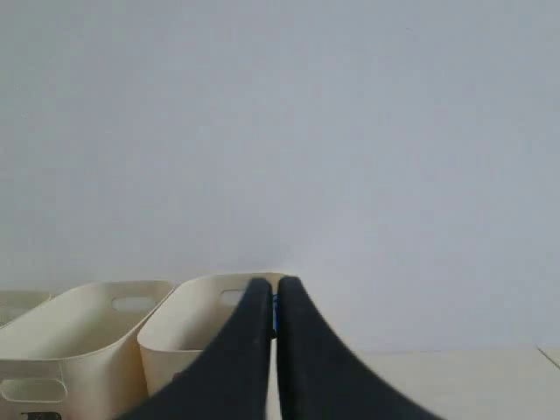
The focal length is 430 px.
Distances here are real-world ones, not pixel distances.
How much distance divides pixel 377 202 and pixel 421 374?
26.0cm

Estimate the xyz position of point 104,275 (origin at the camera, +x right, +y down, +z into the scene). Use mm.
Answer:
(-287, 138, 718)

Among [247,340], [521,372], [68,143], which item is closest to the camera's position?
[247,340]

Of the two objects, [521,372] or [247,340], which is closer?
[247,340]

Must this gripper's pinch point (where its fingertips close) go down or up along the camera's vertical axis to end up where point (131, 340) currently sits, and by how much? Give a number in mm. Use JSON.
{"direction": "down", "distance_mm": 145}

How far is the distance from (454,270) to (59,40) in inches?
27.74

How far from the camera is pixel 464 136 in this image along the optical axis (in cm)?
64.8

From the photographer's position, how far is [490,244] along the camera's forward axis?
670mm

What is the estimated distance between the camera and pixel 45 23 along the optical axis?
659 millimetres

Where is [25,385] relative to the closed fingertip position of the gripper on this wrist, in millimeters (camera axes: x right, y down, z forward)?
(-282, 185, 367)

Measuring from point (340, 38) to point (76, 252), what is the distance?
0.54 meters

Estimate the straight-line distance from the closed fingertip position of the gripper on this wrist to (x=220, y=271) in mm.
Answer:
600

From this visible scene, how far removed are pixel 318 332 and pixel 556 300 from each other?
74.0cm

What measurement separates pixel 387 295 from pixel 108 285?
1.491 ft

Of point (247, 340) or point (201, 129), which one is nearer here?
point (247, 340)

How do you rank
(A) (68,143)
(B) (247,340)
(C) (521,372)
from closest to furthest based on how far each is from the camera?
(B) (247,340), (C) (521,372), (A) (68,143)

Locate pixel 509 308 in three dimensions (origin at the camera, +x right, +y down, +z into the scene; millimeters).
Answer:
(362, 183, 682)

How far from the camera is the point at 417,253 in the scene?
0.68 metres

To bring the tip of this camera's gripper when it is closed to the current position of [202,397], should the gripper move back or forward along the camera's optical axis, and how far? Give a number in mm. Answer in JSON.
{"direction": "back", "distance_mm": 57}

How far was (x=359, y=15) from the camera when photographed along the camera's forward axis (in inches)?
24.78

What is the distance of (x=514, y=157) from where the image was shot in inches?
25.55

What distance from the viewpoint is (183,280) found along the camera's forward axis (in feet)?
2.33

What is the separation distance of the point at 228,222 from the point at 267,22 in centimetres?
31.0

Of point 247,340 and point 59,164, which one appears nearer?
point 247,340

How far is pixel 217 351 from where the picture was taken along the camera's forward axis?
7.9 cm

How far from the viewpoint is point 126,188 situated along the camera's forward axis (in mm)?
694

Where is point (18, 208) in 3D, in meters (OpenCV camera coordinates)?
(-0.422, 0.028, 0.709)
